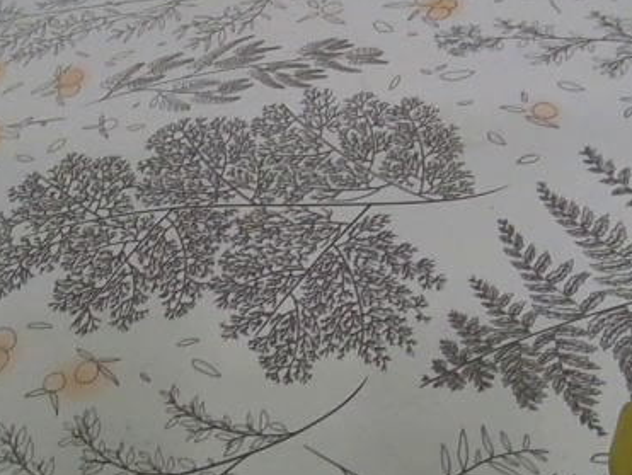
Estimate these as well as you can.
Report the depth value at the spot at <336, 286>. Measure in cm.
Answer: Around 18.6 cm
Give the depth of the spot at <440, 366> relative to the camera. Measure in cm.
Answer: Around 16.9 cm
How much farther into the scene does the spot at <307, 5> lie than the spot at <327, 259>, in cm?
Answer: Around 7.3 cm
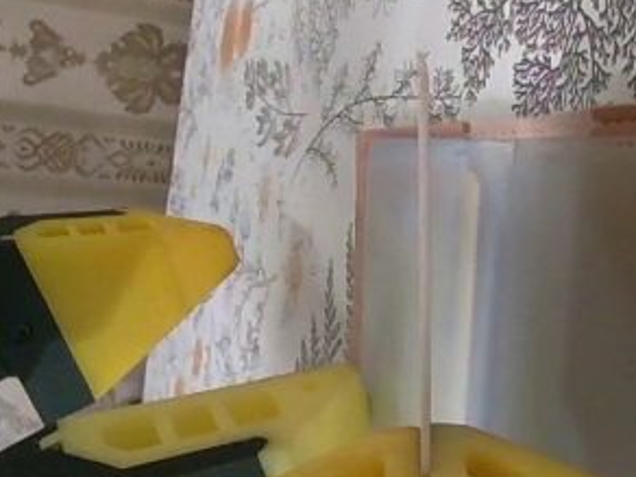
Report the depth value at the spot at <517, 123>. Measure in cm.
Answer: Around 14.8 cm
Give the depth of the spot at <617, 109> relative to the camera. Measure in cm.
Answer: Around 11.9 cm
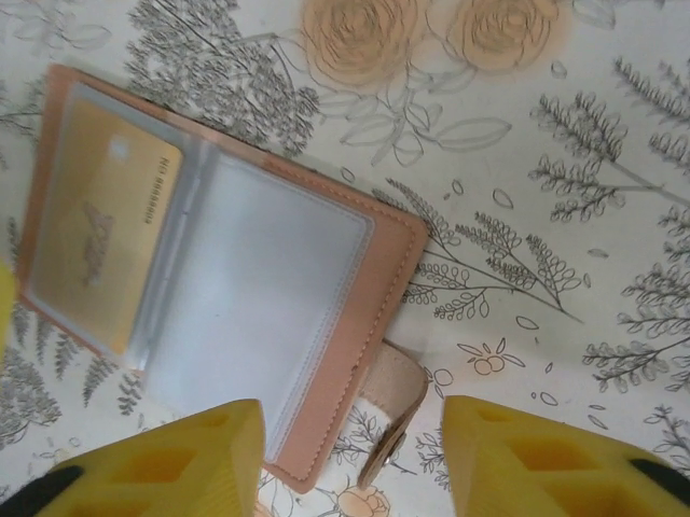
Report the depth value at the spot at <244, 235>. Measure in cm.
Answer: Around 14.9 cm
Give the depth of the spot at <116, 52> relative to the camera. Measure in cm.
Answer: Around 15.9 cm
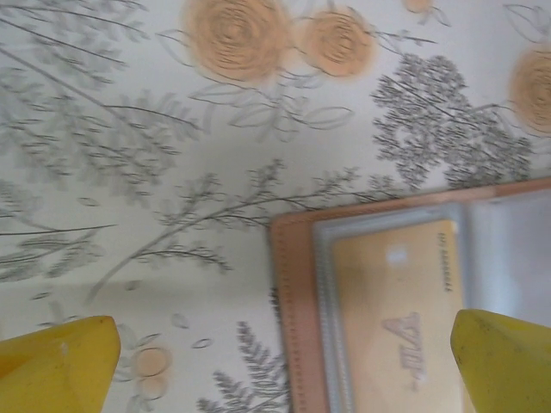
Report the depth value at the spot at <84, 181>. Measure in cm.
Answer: Around 11.9 cm
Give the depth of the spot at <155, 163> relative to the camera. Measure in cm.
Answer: Around 12.3 cm
